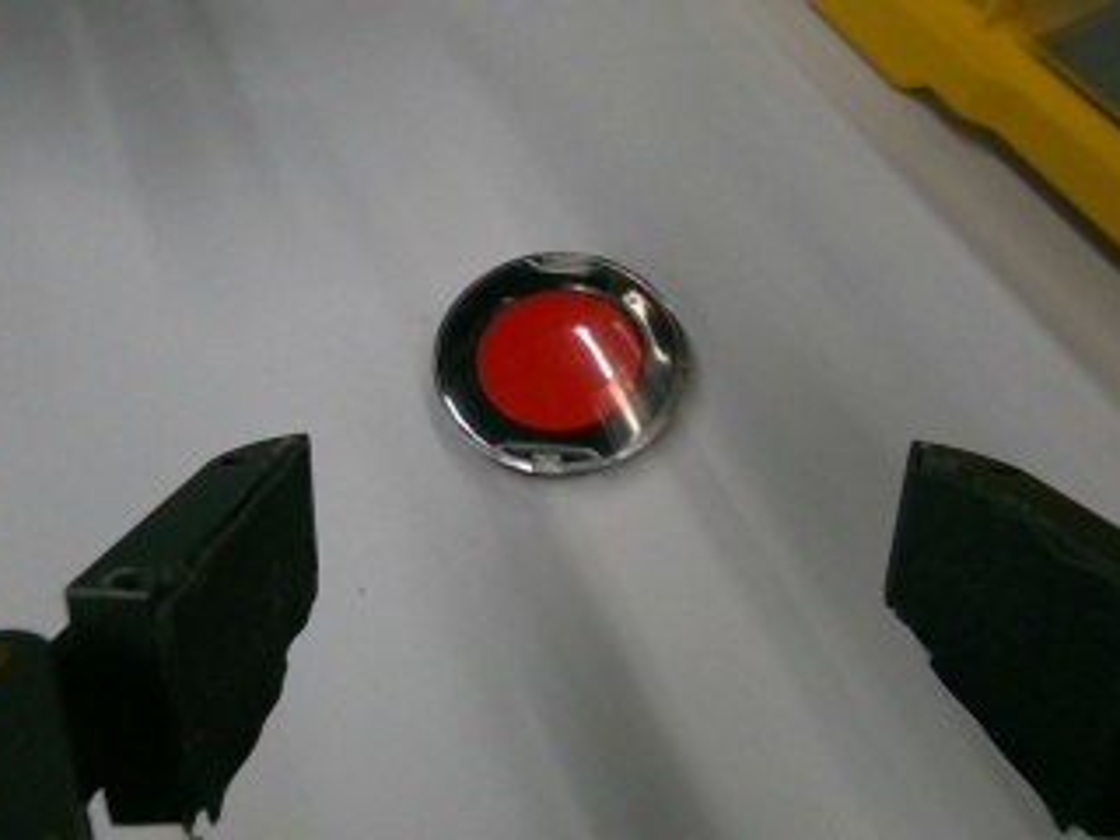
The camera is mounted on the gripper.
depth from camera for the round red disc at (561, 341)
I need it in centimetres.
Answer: 19.4 centimetres
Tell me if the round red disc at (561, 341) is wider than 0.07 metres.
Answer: nope
